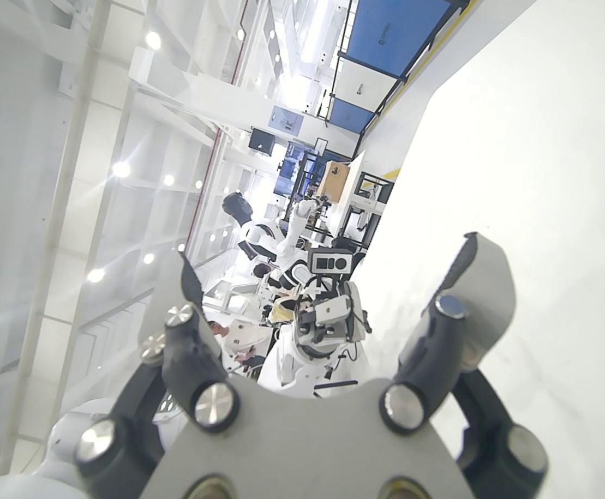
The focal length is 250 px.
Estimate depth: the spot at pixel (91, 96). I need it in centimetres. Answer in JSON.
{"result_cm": 271.1}
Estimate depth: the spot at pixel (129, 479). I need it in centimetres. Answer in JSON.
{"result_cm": 7.0}
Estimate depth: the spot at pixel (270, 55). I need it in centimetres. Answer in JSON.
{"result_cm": 453.9}
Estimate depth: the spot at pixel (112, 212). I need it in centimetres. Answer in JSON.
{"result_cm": 344.9}
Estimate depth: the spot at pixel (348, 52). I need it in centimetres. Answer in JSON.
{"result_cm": 300.3}
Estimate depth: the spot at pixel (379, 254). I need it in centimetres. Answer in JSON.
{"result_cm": 58.1}
